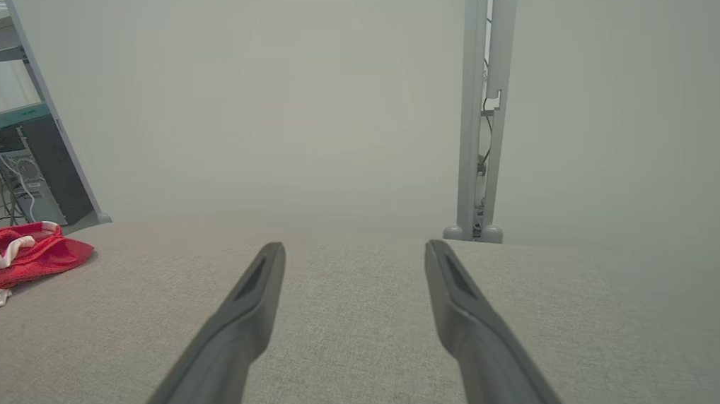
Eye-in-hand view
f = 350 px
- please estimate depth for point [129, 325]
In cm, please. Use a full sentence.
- Point [129, 325] has a depth from the camera of 31.5 cm.
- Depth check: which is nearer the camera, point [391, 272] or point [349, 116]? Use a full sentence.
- Of point [391, 272] and point [349, 116], nearest the camera position is point [391, 272].
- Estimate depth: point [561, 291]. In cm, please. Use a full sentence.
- Relative to the camera, point [561, 291] sits at a depth of 32.2 cm.
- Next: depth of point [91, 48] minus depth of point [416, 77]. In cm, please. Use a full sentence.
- Seen from the camera, point [91, 48] lies further off than point [416, 77] by about 12.9 cm.
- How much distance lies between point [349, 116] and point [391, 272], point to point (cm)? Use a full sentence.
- The Euclidean distance from point [349, 116] to point [391, 272] measures 40.2 cm.
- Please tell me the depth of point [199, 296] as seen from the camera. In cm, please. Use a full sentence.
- The picture puts point [199, 296] at a depth of 34.7 cm.
